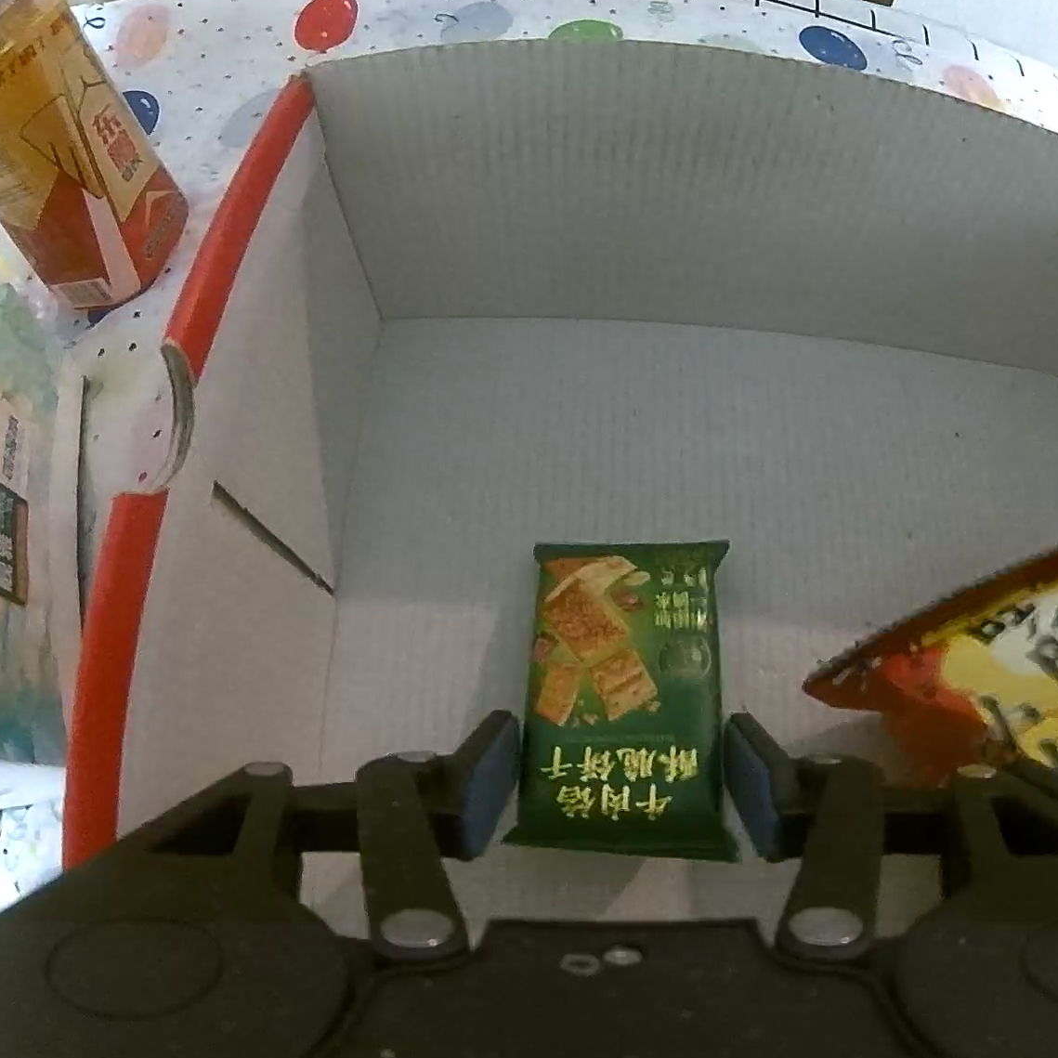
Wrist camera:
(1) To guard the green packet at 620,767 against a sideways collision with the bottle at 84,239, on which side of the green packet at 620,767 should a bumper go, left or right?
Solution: Left
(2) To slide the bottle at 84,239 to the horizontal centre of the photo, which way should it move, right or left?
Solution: Right
